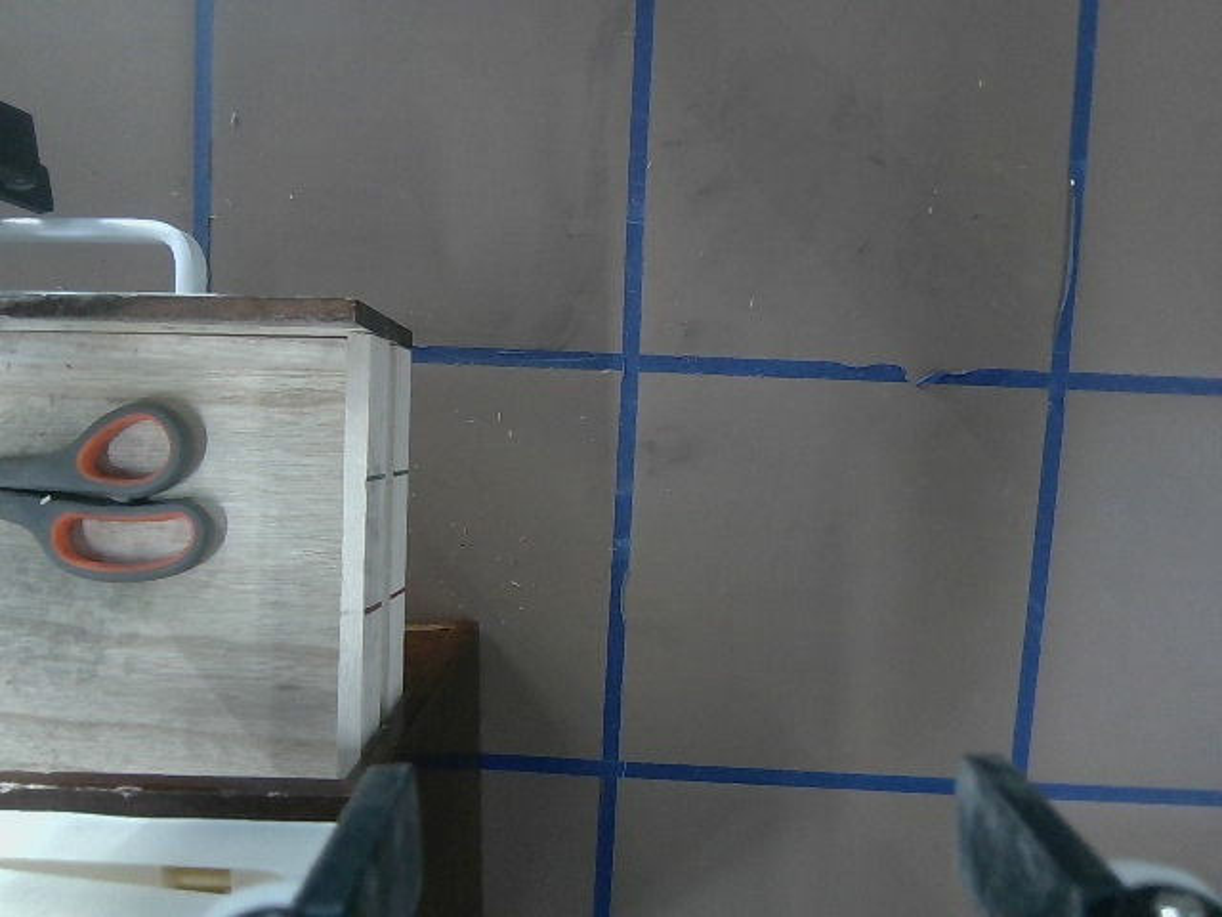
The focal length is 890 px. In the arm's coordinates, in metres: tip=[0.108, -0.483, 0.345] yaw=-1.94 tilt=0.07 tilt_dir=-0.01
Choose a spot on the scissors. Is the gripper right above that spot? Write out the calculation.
Scissors: at (58, 491)
Where the gripper would land: (656, 537)
Gap right in the picture ≈ -0.261 m
Gap up in the picture ≈ 0.040 m
Picture right, in the arm's axes = (cos(yaw), sin(yaw)) = (cos(-1.94), sin(-1.94)) = (-0.361, -0.933)
Picture up, in the arm's axes = (-sin(yaw), cos(yaw)) = (0.933, -0.361)
Move = gap right × picture right + gap up × picture up = -0.261 × (-0.361, -0.933) + 0.040 × (0.933, -0.361) = (0.132, 0.229) m
New position = tip + move = (0.108, -0.483) + (0.132, 0.229) = (0.240, -0.254) m
Length of the move = √(0.132² + 0.229²) = 0.264 m
Lined up (within 0.02 m)? 0.264 ≥ 0.02, so no
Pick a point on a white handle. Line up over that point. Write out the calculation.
White handle: at (197, 262)
Where the gripper would land: (656, 537)
Gap right in the picture ≈ -0.186 m
Gap up in the picture ≈ 0.134 m
Picture right, in the arm's axes = (cos(yaw), sin(yaw)) = (cos(-1.94), sin(-1.94)) = (-0.361, -0.933)
Picture up, in the arm's axes = (-sin(yaw), cos(yaw)) = (0.933, -0.361)
Move = gap right × picture right + gap up × picture up = -0.186 × (-0.361, -0.933) + 0.134 × (0.933, -0.361) = (0.192, 0.125) m
New position = tip + move = (0.108, -0.483) + (0.192, 0.125) = (0.300, -0.358) m
Length of the move = √(0.192² + 0.125²) = 0.229 m
Already lined up (within 0.02 m)? 0.229 ≥ 0.02, so no
